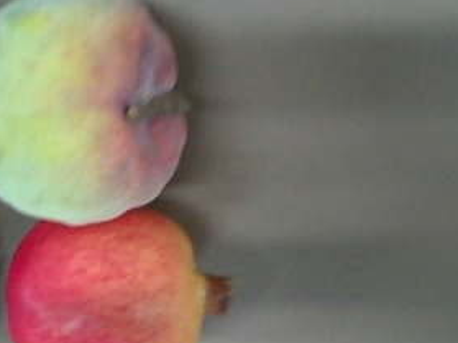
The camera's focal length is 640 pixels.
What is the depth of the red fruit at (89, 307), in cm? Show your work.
True size ≈ 7.4 cm
Opposite edges: (9, 318), (207, 292)
Size in the image = sqrt((207 - 9)^2 + (318 - 292)^2) = 200 px
Distance from the camera = focal length * true size / size in the image = 640 * 7.4 / 200 = 23.7 cm
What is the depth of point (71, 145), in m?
0.191
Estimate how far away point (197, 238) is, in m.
0.287
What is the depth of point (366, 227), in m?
0.283
